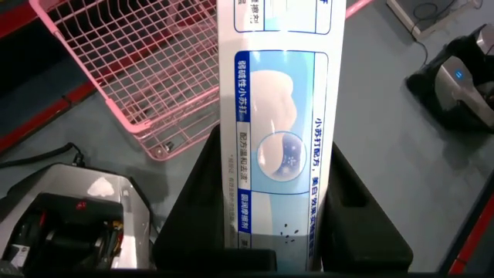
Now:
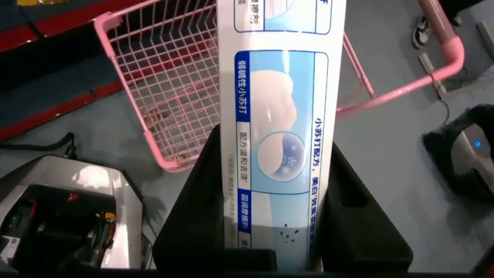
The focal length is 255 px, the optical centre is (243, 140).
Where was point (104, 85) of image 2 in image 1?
[76, 88]
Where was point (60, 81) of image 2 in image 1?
[30, 92]
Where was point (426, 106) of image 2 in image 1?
[403, 50]
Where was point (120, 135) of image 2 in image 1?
[104, 136]
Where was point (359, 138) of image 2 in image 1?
[343, 94]
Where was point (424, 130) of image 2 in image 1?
[406, 74]
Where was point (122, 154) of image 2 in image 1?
[110, 154]
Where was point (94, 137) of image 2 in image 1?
[78, 143]
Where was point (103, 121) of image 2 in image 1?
[84, 125]
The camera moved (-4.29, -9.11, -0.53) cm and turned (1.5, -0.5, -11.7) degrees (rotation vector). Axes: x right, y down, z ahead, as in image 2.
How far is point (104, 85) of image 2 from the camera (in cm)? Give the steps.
Match in image 1: (76, 88)
Lens distortion: small
Corrected for the turn = (76, 88) rotated by (-1.5, 0.5, 11.7) degrees = (93, 63)
Disparity in y = 63 − 85 = -22 px
Pixels from centre = 63 − 140 = -77 px
Depth = (focal length × move down − pixels from centre × move ahead) ÷ disparity = (255 × (-9.11) − (-77) × (-0.53)) ÷ (-22) = (-2323.05 − 40.81) ÷ (-22) = -2363.86 ÷ (-22) = 107.4 cm
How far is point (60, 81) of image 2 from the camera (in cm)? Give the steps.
Match in image 1: (30, 92)
Lens distortion: small
Corrected for the turn = (30, 92) rotated by (-1.5, 0.5, 11.7) degrees = (48, 58)
Disparity in y = 58 − 81 = -23 px
Pixels from centre = 58 − 140 = -82 px
Depth = (focal length × move down − pixels from centre × move ahead) ÷ disparity = (255 × (-9.11) − (-82) × (-0.53)) ÷ (-23) = (-2323.05 − 43.46) ÷ (-23) = -2366.51 ÷ (-23) = 102.9 cm
